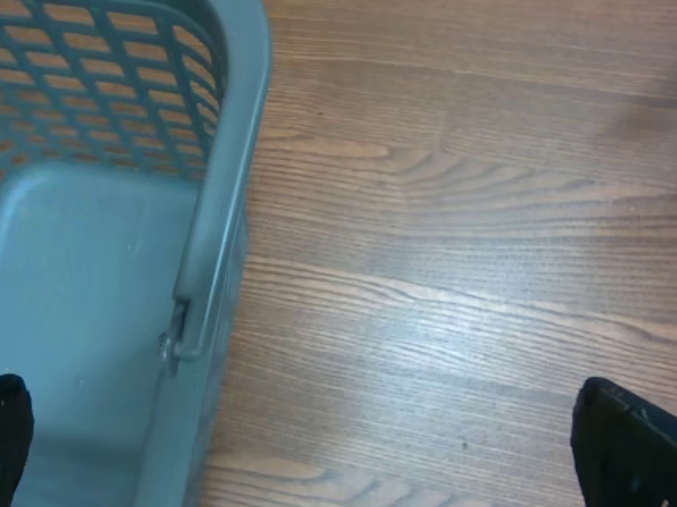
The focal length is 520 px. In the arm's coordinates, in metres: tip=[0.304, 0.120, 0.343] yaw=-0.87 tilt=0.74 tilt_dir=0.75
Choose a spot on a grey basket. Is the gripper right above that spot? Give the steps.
Grey basket: pixel (27, 73)
Spot straight below the gripper: (312, 379)
Gap right in the image ≈ -0.176 m
Gap up in the image ≈ 0.182 m
Image right, in the arm's axes = (cos(yaw), sin(yaw)) = (cos(-0.87), sin(-0.87)) = (0.645, -0.764)
Image up, in the arm's axes = (-sin(yaw), cos(yaw)) = (0.764, 0.645)
Move = gap right × image right + gap up × image up = -0.176 × (0.645, -0.764) + 0.182 × (0.764, 0.645) = (0.026, 0.252) m
Target = tip + move = (0.304, 0.120) + (0.026, 0.252) = (0.330, 0.372) m
Distance to move = √(0.026² + 0.252²) = 0.253 m
Lined up (within 0.02 m)? 0.253 ≥ 0.02, so no
